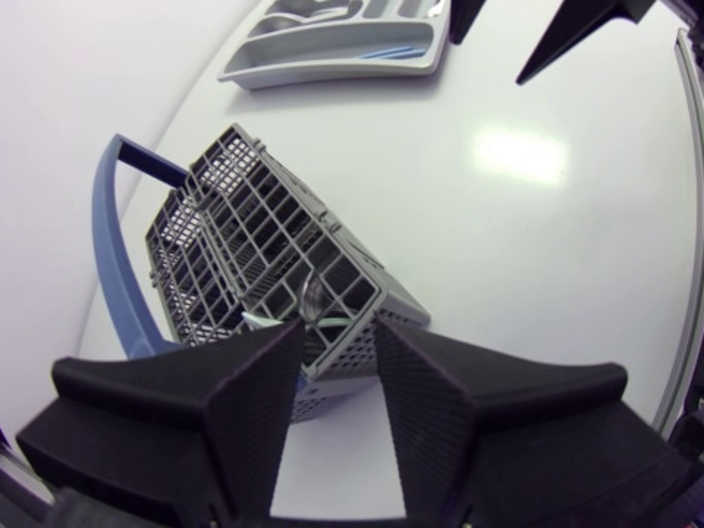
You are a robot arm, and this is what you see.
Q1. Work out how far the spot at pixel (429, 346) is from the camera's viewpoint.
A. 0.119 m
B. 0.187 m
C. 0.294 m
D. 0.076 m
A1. D

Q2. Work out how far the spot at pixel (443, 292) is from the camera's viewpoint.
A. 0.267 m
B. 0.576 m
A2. A

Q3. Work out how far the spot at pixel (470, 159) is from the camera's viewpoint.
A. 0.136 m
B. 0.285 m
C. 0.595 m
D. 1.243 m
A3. B

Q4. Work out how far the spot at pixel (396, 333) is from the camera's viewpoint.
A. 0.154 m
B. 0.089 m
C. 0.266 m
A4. B

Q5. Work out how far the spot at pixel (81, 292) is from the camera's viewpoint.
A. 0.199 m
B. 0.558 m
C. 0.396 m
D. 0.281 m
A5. B

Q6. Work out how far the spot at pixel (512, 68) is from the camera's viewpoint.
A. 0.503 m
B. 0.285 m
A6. B

